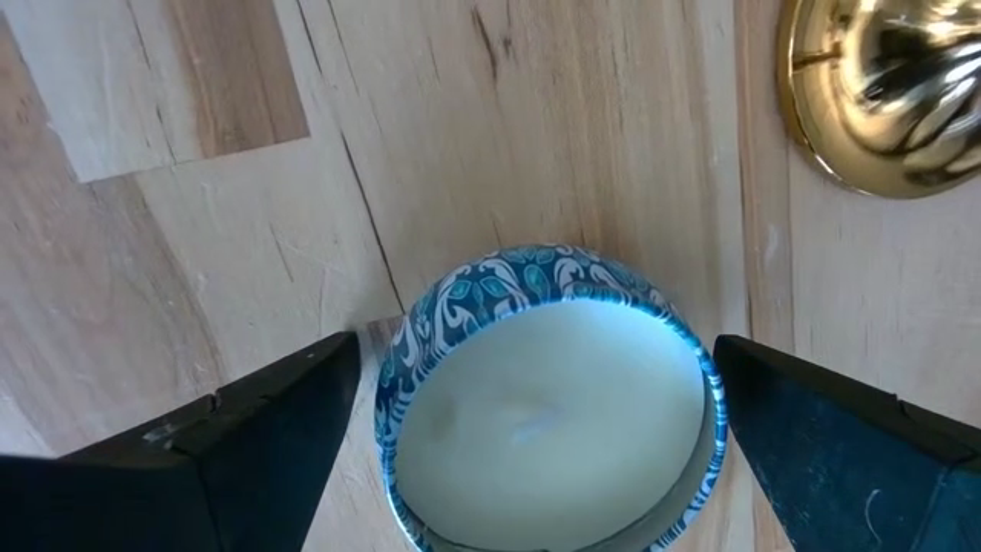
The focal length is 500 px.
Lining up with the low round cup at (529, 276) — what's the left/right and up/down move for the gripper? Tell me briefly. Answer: Approximately 0.4cm left and 2.9cm up.
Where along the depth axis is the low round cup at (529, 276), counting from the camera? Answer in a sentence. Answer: Its depth is about 7.7cm.
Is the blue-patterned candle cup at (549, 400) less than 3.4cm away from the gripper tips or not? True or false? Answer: true
